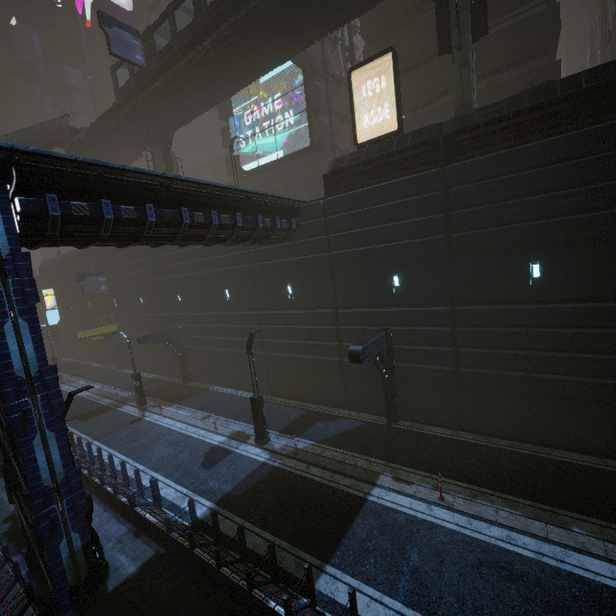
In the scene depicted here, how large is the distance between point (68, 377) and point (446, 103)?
40.5 metres

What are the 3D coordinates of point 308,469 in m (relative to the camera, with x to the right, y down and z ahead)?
(0.02, 6.86, 13.11)

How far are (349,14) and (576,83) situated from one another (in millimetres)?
14347

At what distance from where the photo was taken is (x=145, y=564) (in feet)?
31.3

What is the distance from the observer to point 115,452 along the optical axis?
645 inches

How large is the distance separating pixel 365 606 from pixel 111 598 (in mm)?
7045

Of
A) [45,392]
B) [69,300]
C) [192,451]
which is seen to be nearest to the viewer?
[45,392]

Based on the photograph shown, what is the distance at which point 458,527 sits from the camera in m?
9.48

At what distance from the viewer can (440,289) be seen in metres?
14.0

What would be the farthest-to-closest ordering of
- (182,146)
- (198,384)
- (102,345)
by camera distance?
(182,146) > (102,345) > (198,384)

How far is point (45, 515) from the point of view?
8.00 m

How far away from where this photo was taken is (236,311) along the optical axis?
22.4 meters

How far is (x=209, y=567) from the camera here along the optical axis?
28.0ft

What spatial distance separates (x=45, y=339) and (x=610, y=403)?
63.0 metres

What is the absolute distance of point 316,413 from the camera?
709 inches

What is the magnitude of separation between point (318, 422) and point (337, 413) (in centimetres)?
136

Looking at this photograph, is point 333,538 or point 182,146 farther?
point 182,146

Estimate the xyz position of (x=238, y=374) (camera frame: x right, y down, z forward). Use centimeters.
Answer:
(-525, 504, 2319)

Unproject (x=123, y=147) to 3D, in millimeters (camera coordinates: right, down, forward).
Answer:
(-19356, -16829, 32344)

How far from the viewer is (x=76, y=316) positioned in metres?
39.2

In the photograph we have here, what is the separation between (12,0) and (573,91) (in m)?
109

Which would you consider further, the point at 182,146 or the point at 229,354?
the point at 182,146

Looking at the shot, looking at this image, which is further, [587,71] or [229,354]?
[229,354]
